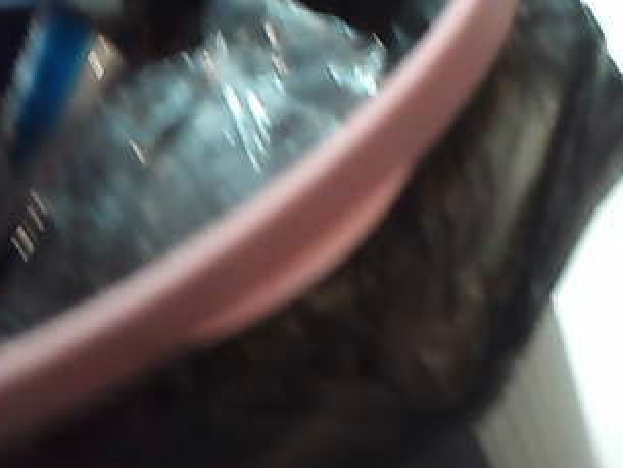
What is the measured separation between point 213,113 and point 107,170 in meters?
0.035

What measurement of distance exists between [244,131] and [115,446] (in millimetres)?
108

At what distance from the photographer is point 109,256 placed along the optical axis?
0.222 meters

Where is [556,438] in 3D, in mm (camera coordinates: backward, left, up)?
(-302, -81, -67)

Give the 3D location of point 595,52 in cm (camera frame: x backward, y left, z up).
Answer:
(-20.9, -6.6, 4.2)

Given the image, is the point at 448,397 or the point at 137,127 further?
the point at 137,127

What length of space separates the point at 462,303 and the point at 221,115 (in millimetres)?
100

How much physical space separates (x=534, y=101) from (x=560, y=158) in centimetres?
1.4

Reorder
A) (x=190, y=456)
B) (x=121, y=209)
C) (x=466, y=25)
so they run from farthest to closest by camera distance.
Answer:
(x=121, y=209)
(x=466, y=25)
(x=190, y=456)

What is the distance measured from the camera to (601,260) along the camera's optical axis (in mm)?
487

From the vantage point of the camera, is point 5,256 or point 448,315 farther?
point 5,256

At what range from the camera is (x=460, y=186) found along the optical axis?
0.184 metres

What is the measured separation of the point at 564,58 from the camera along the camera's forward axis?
203 millimetres

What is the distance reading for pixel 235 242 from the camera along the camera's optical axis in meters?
0.164

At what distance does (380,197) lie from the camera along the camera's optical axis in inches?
6.84

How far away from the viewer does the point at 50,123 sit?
0.215 metres

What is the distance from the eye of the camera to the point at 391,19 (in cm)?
30.1
